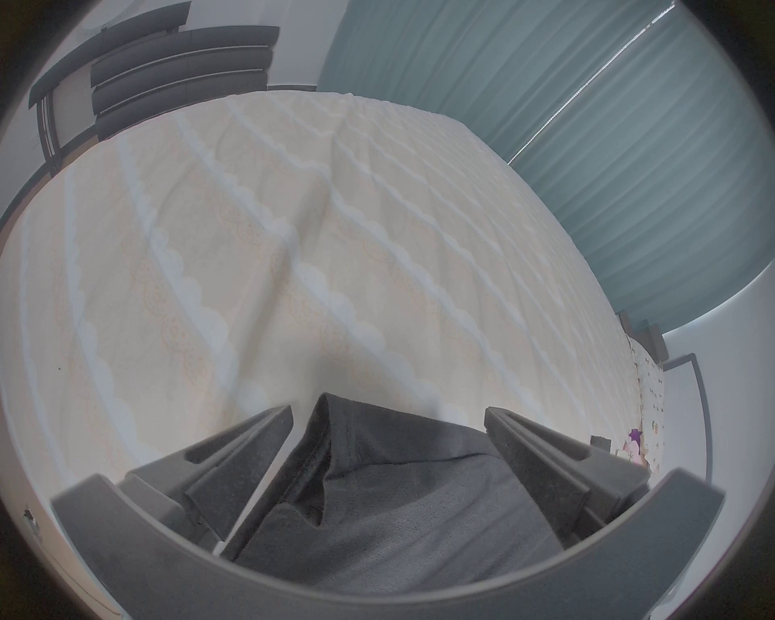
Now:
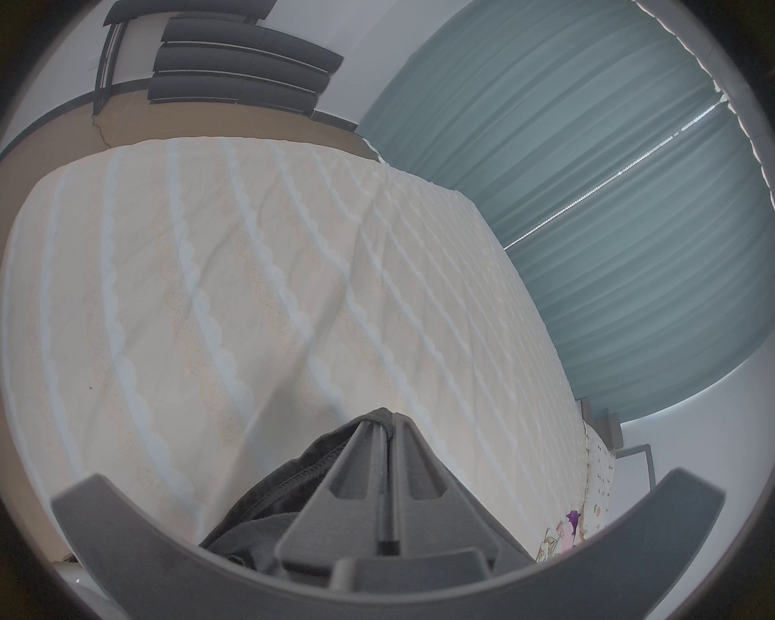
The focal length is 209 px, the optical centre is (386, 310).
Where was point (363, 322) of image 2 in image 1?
[360, 221]
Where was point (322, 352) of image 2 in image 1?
[311, 256]
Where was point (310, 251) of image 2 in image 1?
[280, 166]
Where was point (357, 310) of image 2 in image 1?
[349, 210]
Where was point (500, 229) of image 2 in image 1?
[497, 145]
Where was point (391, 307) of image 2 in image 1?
[392, 205]
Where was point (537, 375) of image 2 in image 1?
[575, 282]
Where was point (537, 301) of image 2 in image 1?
[554, 215]
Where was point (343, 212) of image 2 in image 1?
[312, 132]
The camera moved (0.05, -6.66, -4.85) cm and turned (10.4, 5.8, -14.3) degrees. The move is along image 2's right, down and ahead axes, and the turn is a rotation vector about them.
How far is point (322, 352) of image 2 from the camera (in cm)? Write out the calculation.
Same point in image 1: (311, 256)
Lens distortion: small
With the camera's turn undone = (311, 256) rotated by (-10.4, -5.8, 14.3) degrees = (301, 274)
Disparity in y = 274 - 352 = -78 px
Pixels from centre = 274 - 310 = -36 px
Depth = (focal length × move down - pixels from centre × move ahead) / disparity = (209 × (-6.66) - (-36) × (-4.85)) / (-78) = (-1391.94 - 174.6) / (-78) = -1566.54 / (-78) = 20.1 cm
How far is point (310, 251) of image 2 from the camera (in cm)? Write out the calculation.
Same point in image 1: (280, 166)
Lens distortion: too large to triangulate
Depth ≈ 23.5 cm
